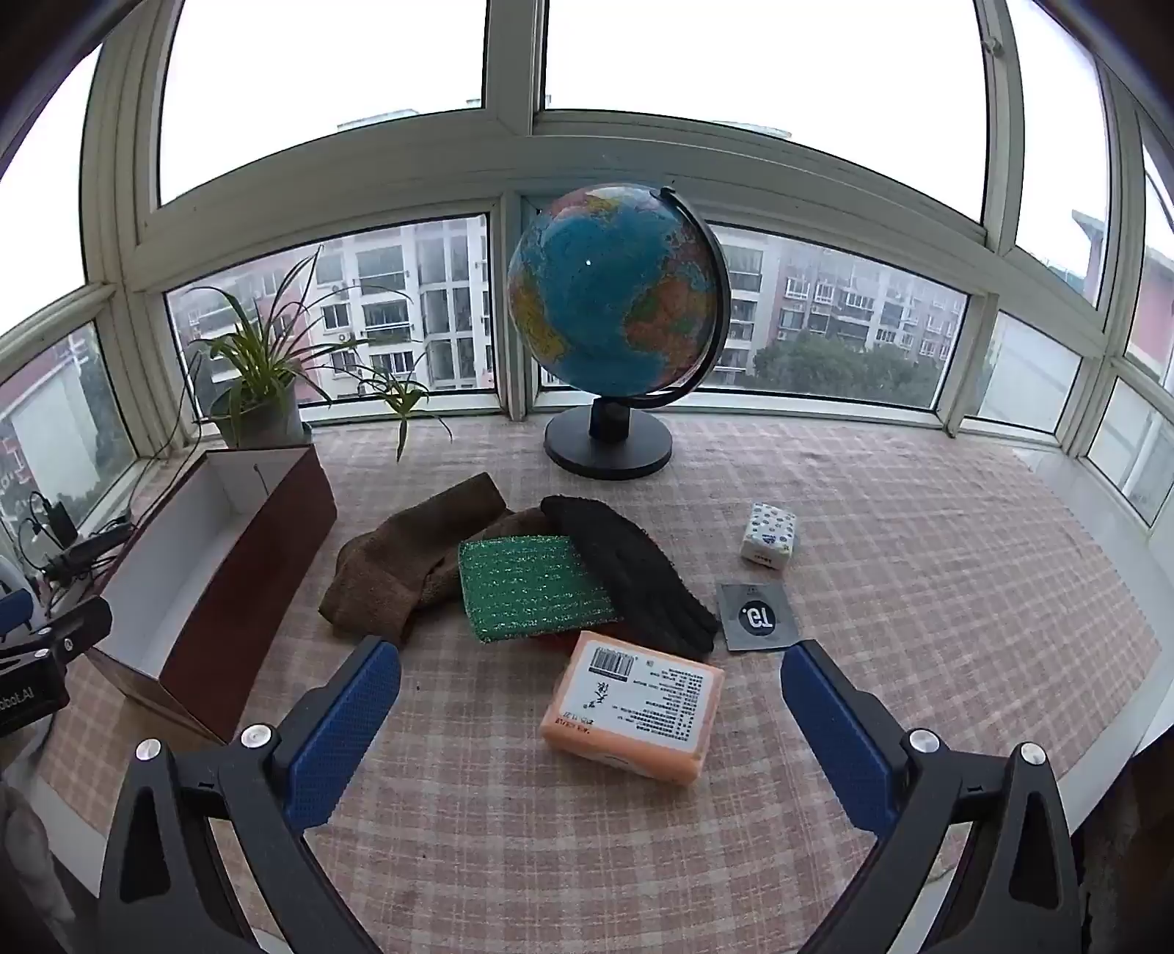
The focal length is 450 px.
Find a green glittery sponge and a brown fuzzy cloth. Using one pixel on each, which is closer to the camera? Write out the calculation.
Green glittery sponge: pixel (536, 587), depth ≈ 33.4 cm
Brown fuzzy cloth: pixel (411, 558), depth ≈ 39.7 cm
Compare the depths: 33.4 < 39.7
Closer to the camera: green glittery sponge
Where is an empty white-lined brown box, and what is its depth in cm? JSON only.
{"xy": [213, 580], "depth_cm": 26.6}
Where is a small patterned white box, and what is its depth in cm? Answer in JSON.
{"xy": [768, 535], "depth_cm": 44.2}
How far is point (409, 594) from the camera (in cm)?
36.5
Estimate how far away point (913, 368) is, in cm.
70.5
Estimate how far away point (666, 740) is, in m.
0.26
